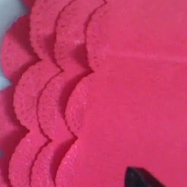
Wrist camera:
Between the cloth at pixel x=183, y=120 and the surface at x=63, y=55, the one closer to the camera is the surface at x=63, y=55.
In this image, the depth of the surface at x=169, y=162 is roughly 23 cm.
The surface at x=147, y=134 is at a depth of 22 cm.
